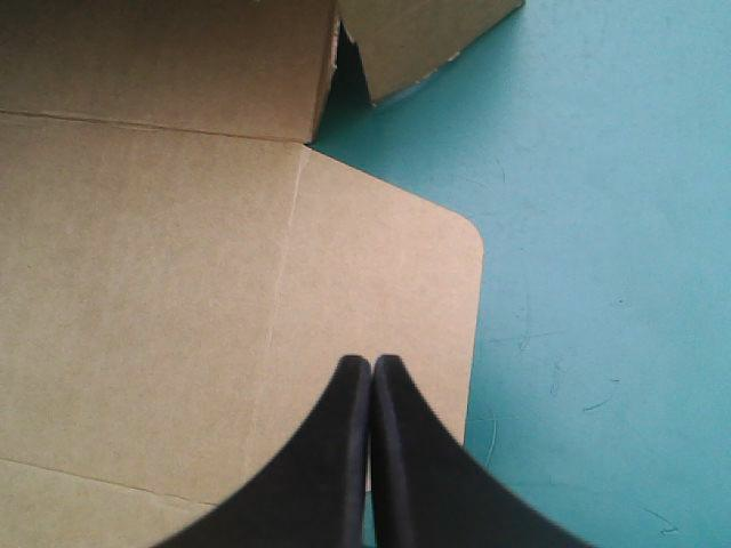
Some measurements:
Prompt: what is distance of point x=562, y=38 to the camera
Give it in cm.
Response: Around 28.9 centimetres.

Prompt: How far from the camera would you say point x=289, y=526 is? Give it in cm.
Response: 6.2 centimetres, roughly.

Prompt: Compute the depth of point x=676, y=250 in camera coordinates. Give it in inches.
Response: It's roughly 10.4 inches from the lens.

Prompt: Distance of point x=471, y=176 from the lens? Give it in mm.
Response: That's 282 millimetres.

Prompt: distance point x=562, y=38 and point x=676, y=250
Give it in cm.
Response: I'd say 11.9 centimetres.

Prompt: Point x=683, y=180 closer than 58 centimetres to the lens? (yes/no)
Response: Yes.

